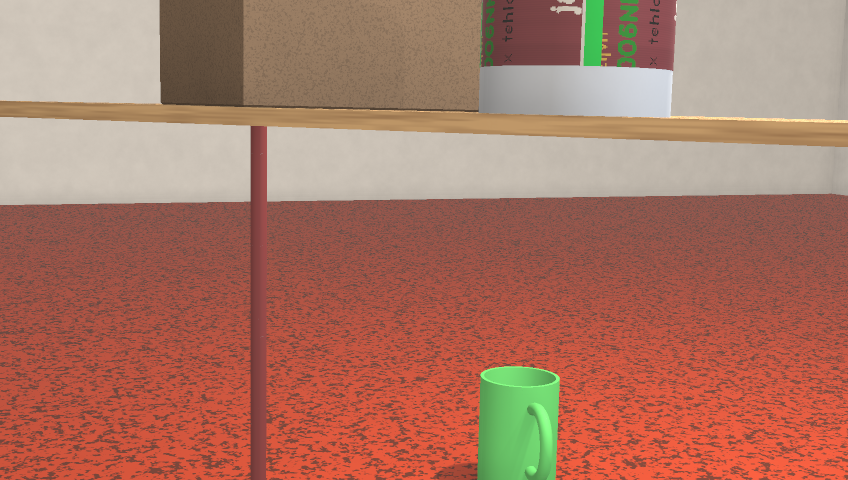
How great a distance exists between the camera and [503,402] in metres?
0.812

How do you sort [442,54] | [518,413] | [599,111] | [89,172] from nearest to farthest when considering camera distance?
1. [599,111]
2. [442,54]
3. [518,413]
4. [89,172]

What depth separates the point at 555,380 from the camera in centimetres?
82.9

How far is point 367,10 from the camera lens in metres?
0.376

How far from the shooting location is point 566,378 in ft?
3.907

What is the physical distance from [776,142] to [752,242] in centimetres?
234.3

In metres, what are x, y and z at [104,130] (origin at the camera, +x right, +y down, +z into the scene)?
(-0.959, -0.329, 3.037)

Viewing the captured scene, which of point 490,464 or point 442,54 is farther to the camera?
point 490,464

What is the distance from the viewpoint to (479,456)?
0.841m

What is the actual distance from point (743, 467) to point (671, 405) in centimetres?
18.9

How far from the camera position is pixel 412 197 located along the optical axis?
3440mm

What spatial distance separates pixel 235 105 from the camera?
1.196 feet

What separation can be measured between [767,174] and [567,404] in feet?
10.434

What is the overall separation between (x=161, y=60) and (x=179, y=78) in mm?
28

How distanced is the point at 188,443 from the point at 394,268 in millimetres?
1055

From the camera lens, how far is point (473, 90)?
0.403m

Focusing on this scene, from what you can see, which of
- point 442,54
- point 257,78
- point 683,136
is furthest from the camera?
point 442,54

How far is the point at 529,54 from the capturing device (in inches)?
12.26

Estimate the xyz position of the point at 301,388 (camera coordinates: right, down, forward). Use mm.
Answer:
(-136, 165, 1123)

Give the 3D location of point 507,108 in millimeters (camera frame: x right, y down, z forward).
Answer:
(26, -41, 319)

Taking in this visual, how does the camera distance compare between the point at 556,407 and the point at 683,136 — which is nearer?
the point at 683,136

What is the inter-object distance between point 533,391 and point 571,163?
114.60 inches
